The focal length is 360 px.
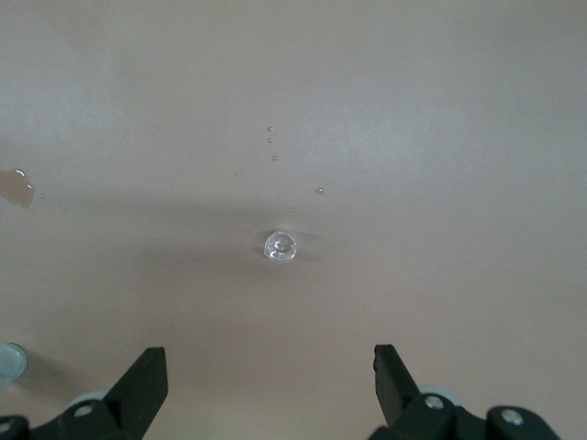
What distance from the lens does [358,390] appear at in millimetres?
672

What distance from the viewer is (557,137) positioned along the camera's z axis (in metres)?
0.587

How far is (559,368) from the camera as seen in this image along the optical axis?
2.137 feet

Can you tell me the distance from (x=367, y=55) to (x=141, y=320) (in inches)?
24.36

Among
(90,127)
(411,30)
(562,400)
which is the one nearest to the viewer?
(411,30)

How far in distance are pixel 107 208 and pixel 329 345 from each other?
47.5 centimetres

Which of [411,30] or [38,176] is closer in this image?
[411,30]

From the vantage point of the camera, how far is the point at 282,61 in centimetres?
58.5

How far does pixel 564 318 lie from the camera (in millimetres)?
636

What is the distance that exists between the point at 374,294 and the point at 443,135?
11.84 inches

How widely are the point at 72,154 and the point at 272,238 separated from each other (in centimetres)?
38.3

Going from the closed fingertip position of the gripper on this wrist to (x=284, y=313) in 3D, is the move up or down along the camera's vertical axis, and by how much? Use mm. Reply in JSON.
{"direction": "down", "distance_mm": 110}

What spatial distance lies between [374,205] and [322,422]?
1.415 feet

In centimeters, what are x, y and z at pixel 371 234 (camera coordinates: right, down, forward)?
(13.2, 2.2, 62.4)

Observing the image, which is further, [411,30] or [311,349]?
[311,349]

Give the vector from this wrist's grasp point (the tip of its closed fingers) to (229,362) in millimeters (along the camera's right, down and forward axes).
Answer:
(-115, 208, 508)

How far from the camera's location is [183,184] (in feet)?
2.043

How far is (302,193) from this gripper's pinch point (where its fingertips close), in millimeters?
467

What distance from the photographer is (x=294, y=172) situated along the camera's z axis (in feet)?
2.011

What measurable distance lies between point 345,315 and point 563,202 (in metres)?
0.425

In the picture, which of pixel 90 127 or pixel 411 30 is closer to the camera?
pixel 411 30

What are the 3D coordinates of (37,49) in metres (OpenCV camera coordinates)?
(-0.437, -0.290, 0.595)

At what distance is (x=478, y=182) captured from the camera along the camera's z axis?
604mm

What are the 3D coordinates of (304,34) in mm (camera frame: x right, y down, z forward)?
(13, -306, 577)

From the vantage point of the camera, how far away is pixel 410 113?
0.590 m

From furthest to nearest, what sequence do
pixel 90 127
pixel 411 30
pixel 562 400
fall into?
pixel 562 400 → pixel 90 127 → pixel 411 30

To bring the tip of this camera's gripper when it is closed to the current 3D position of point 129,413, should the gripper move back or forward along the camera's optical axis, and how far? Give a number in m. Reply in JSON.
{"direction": "back", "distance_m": 0.044}
